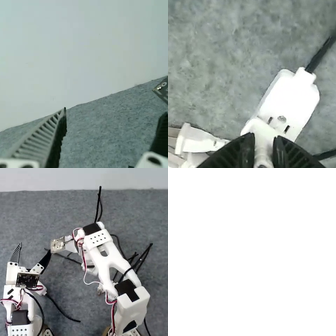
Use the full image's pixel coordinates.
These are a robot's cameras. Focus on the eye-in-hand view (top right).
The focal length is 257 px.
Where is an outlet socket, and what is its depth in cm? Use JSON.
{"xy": [286, 103], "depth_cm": 14.2}
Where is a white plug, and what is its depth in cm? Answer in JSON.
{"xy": [262, 135], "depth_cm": 13.9}
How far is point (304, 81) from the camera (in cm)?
14.1
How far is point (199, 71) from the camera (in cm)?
16.5
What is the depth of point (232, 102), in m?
0.17
